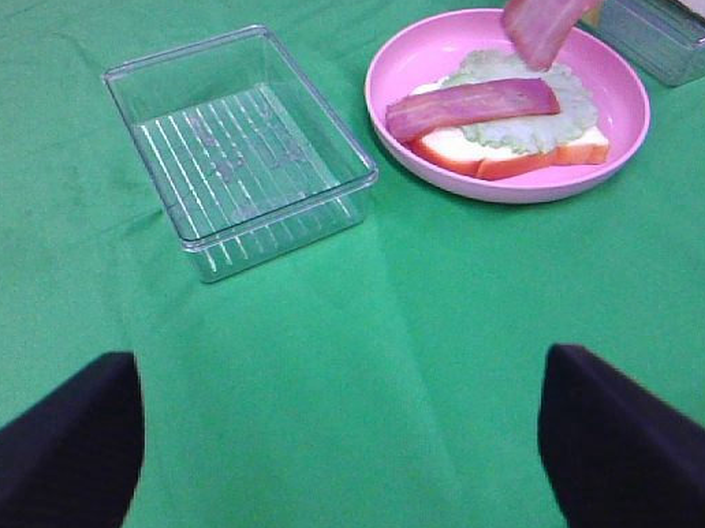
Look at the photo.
(1) Measure how far the surface at (125,10) and the surface at (377,527) are from each other.
Options: 110 cm | 52 cm | 232 cm
Solution: 52 cm
(2) Measure how far the surface at (58,209) and the surface at (55,517) are from each other.
Options: 43 cm | 67 cm | 105 cm | 165 cm
Solution: 43 cm
(3) Measure how far the surface at (671,385) and the surface at (37,161) are from each other.
Options: 45 cm | 95 cm
Solution: 45 cm
(4) Check whether the distance from the camera to the surface at (55,517) is below 3.5 cm.
Options: Yes | No
Solution: No
(5) How far away from the viewer does the surface at (6,461) sit?
Options: 8 cm | 18 cm | 38 cm
Solution: 8 cm
(6) Could you estimate how far the surface at (377,527) is from the camera?
Options: 35 cm | 66 cm
Solution: 35 cm
